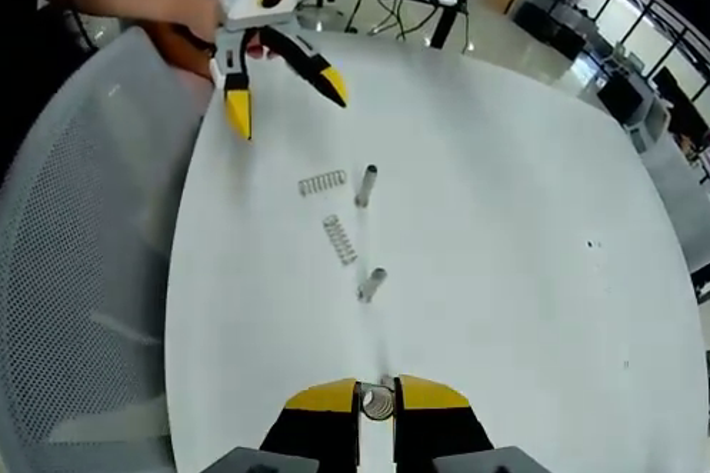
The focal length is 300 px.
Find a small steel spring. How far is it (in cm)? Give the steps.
Location: (333, 227)
Edges: (328, 218), (351, 263)
Apparent span = √((351 - 328)² + (263 - 218)²) = 51 px
Actual span ≈ 5.4 cm
Distance = focal length · actual span / apparent span = 300 · 5.4 / 51 = 31.8 cm
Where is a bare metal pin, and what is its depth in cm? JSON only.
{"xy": [362, 199], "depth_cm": 32.2}
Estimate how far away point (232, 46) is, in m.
0.23
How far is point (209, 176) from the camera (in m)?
0.31
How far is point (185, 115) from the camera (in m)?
0.32
